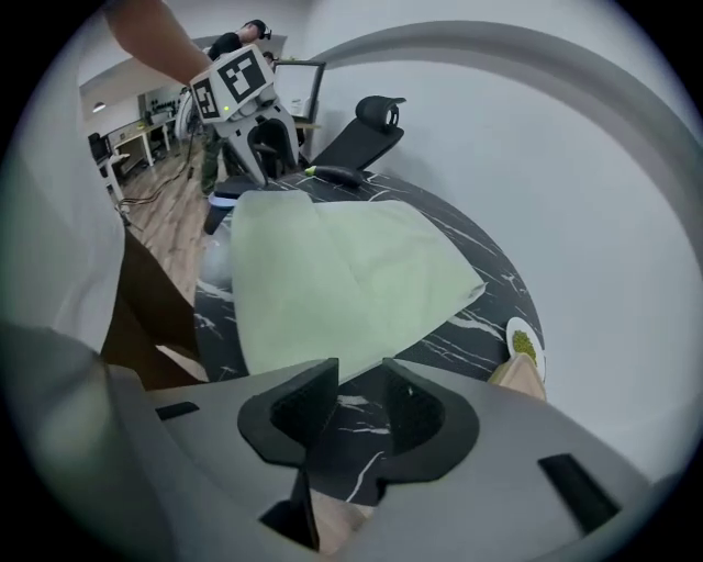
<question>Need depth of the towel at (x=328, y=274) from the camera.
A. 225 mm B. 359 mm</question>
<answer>A. 225 mm</answer>
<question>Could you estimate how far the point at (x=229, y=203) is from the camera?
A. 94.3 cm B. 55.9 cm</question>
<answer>B. 55.9 cm</answer>
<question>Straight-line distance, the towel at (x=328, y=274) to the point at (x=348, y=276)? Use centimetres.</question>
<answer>2.8 cm</answer>
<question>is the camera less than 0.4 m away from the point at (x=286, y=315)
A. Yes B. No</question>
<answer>A. Yes</answer>
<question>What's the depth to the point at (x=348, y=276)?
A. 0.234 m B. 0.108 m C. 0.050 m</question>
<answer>A. 0.234 m</answer>
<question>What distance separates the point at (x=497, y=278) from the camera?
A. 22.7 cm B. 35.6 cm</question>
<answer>B. 35.6 cm</answer>
